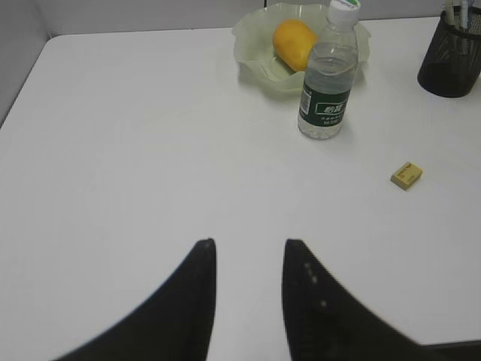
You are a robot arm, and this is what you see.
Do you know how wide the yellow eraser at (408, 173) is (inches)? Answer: 0.9 in
